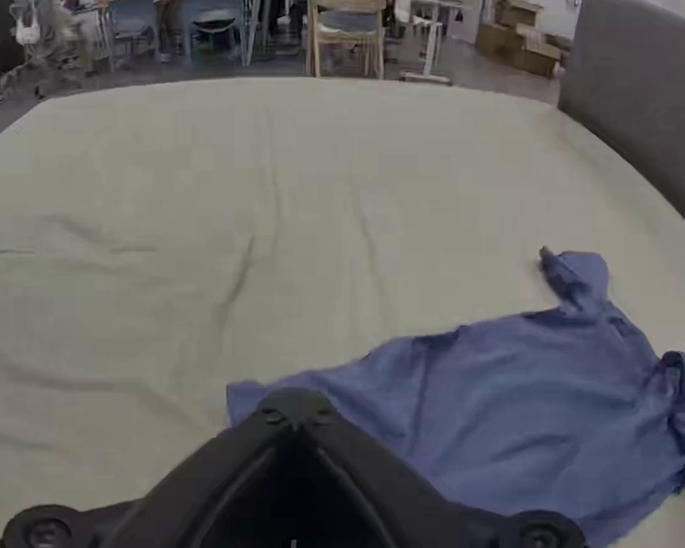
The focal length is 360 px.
Which has more distance from the camera: the spot at (x=170, y=392) or the spot at (x=25, y=217)?
spot at (x=25, y=217)
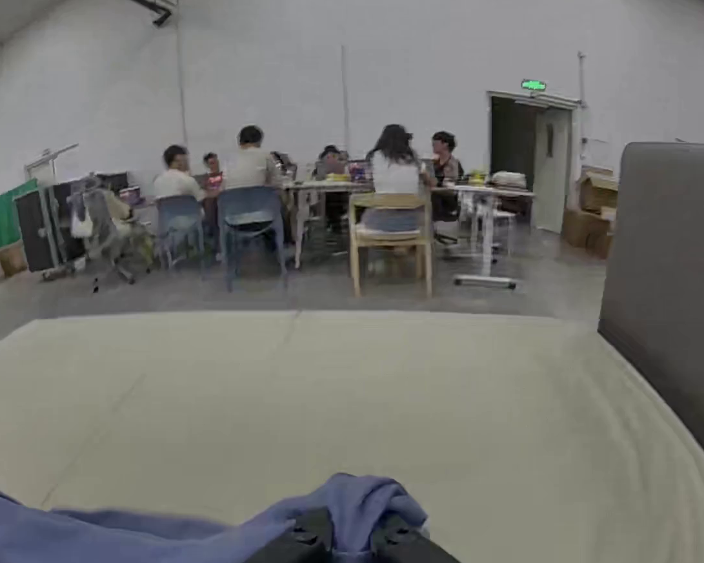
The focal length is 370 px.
Which has more distance from the camera: the spot at (x=506, y=480) or the spot at (x=193, y=193)?
spot at (x=193, y=193)
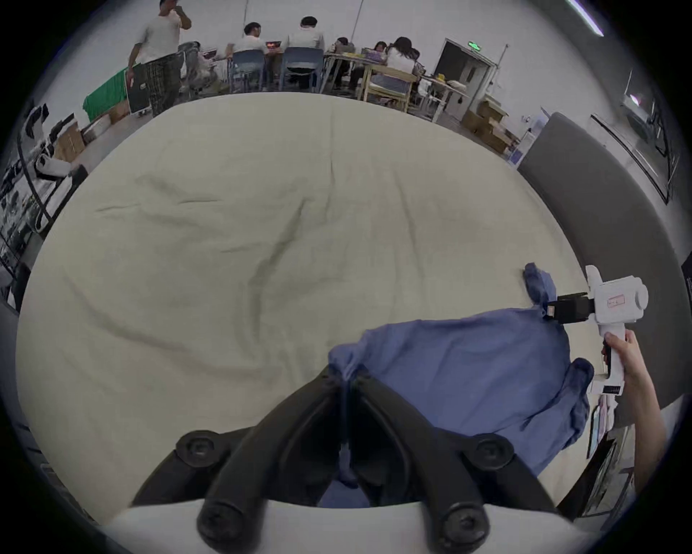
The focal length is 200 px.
Which has more distance from the camera: the spot at (x=335, y=325) or the spot at (x=399, y=202)?
spot at (x=399, y=202)
